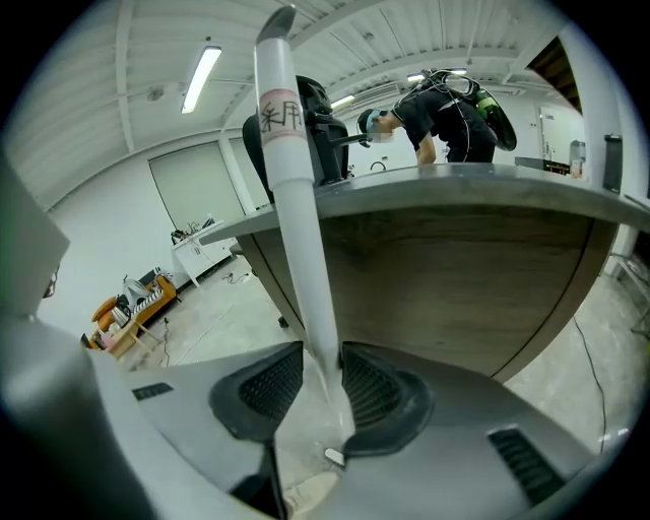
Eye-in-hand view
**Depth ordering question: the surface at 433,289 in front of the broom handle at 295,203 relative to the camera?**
No

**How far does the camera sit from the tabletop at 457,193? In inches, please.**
It's 1.7 in away.

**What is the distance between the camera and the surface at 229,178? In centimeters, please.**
It's 277.0 cm away.

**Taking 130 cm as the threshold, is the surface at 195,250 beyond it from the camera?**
Yes

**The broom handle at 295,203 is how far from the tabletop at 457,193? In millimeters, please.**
66 mm or so.

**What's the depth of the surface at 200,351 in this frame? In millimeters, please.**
The surface at 200,351 sits about 967 mm away.

